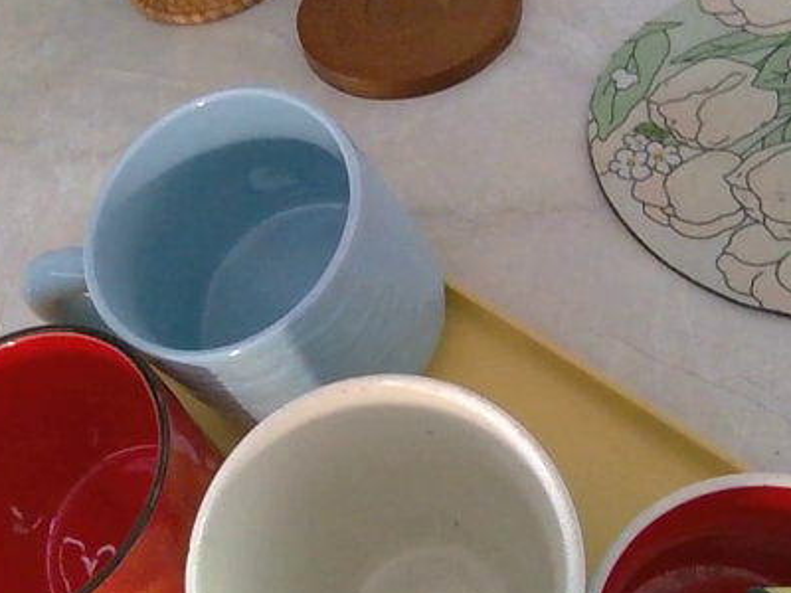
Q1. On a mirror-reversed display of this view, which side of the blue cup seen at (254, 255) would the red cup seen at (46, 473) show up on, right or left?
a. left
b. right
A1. b. right

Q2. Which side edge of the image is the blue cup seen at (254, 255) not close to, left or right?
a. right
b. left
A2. a. right

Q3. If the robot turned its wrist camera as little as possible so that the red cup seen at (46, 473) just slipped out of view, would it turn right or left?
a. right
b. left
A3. a. right

